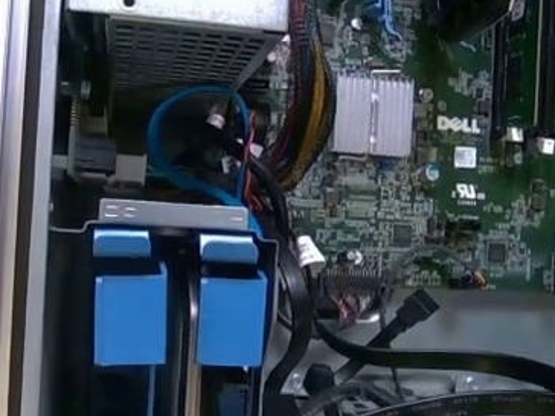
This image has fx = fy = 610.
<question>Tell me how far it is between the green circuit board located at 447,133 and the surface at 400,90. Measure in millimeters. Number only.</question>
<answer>41</answer>
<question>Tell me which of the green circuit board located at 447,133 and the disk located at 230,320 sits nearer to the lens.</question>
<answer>disk</answer>
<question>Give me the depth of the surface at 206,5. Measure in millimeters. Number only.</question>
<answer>169</answer>
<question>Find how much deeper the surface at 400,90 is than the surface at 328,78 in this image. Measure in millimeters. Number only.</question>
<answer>77</answer>
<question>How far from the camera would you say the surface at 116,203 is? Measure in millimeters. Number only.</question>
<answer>170</answer>
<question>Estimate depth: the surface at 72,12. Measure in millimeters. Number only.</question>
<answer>161</answer>
